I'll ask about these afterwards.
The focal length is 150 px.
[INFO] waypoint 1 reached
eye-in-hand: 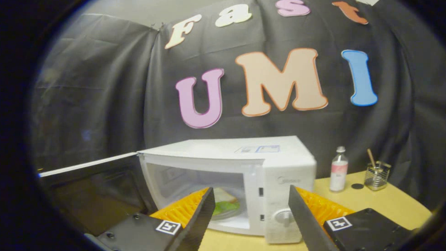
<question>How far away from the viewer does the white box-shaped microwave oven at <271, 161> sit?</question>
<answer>The white box-shaped microwave oven at <271, 161> sits about 20.4 centimetres away.</answer>
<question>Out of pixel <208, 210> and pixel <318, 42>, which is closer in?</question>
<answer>Pixel <208, 210> is nearer the lens.</answer>
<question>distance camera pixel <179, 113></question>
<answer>75.6 centimetres.</answer>
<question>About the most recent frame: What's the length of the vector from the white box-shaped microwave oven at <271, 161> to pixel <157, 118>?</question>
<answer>approx 80.4 centimetres</answer>
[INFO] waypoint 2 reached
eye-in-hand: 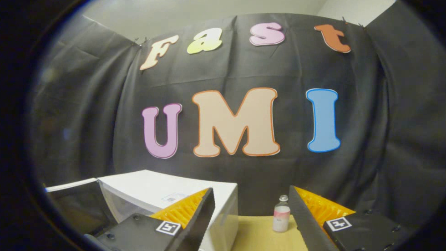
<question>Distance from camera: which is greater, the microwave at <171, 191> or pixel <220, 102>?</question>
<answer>Pixel <220, 102>.</answer>
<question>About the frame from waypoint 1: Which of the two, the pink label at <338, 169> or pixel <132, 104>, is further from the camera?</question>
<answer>I think pixel <132, 104>.</answer>
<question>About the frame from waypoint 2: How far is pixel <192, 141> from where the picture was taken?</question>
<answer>Its depth is about 63.6 centimetres.</answer>
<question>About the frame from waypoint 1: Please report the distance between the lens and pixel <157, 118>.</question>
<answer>Pixel <157, 118> sits about 84.0 centimetres away.</answer>
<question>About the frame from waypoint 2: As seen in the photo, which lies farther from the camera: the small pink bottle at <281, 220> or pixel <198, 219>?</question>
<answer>Farther: the small pink bottle at <281, 220></answer>
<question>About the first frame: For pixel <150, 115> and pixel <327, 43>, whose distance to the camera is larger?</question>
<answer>It would be pixel <150, 115>.</answer>
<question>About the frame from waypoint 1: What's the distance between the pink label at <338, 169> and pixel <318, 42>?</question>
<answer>Roughly 61.0 centimetres.</answer>
